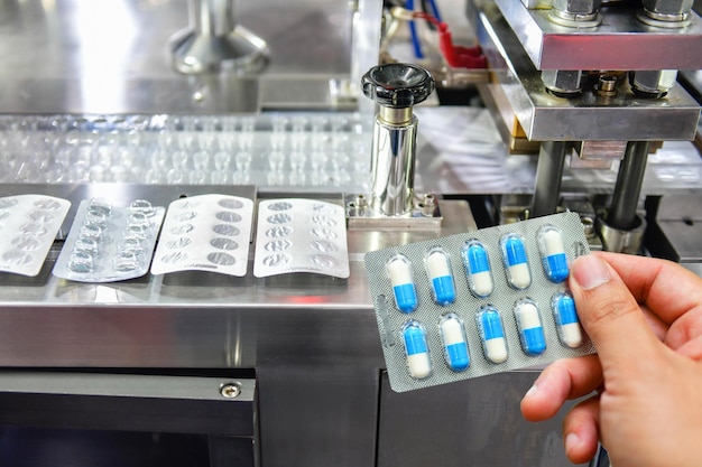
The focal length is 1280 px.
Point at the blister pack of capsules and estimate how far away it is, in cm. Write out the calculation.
Location: (479, 301)
Edges: (378, 328), (589, 250)
Apparent size = √((589 − 378)² + (328 − 250)²) = 225 px
Actual size ≈ 7.9 cm
Depth = focal length × actual size ÷ apparent size = 1280 × 7.9 ÷ 225 = 44.9 cm
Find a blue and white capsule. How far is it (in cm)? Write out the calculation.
Location: (454, 343)
Edges: (449, 314), (460, 371)
Apparent size = √((460 − 449)² + (371 − 314)²) = 58 px
Actual size ≈ 2.0 cm
Depth = focal length × actual size ÷ apparent size = 1280 × 2.0 ÷ 58 = 44.1 cm
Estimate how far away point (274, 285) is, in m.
0.490
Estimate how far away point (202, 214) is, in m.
0.508
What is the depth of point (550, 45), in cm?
46.7
